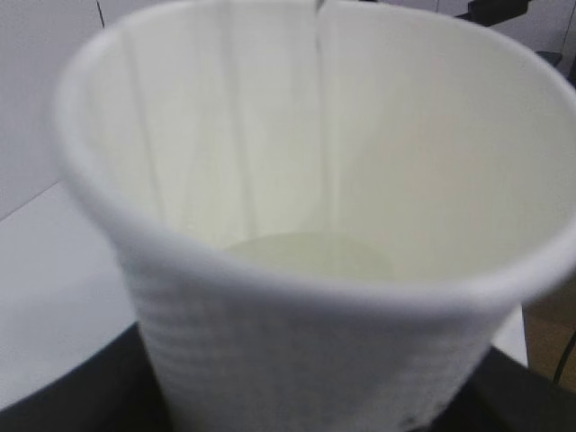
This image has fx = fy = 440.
Q: Camera-to-point (17, 226) range in metres? Roughly is fine. Return JSON.
A: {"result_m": 0.55}
Q: What distance is point (92, 25) from the camera at in metres? Roughly is fine. Return JSON.
A: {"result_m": 0.61}
Q: Determine the additional camera distance of point (58, 284) over point (4, 401). Give it in metres. Roughly is fine. Return JSON.
A: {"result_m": 0.11}
Q: distance camera point (58, 372)
Give it in metres. Roughly is fine. Return JSON.
A: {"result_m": 0.37}
Q: Tell which is farther away: point (85, 330) or point (9, 115). Return JSON.
A: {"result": "point (9, 115)"}
Q: Point (17, 226) and point (58, 372): distance in metres? Roughly is fine. Return JSON.
A: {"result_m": 0.25}
